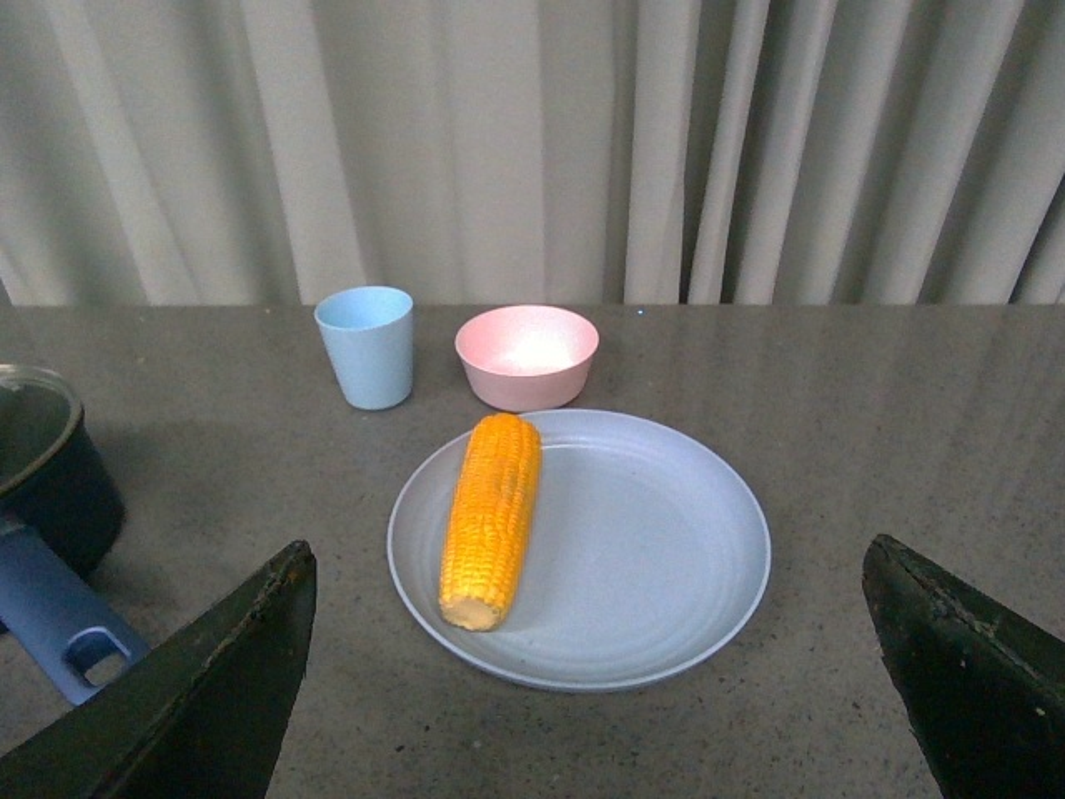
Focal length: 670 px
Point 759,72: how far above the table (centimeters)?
roughly 23.0 cm

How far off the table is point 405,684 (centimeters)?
roughly 0.0 cm

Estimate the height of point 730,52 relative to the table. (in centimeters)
roughly 24.8 cm

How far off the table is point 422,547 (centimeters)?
roughly 1.8 cm

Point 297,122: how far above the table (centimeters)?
roughly 19.3 cm

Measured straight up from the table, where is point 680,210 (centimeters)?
roughly 10.9 cm

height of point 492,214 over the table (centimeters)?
roughly 10.3 cm

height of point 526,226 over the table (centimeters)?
roughly 9.1 cm

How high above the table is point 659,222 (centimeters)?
roughly 9.8 cm

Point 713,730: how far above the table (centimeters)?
roughly 0.0 cm

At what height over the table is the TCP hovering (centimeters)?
roughly 23.2 cm

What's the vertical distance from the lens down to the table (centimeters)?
roughly 30.6 cm

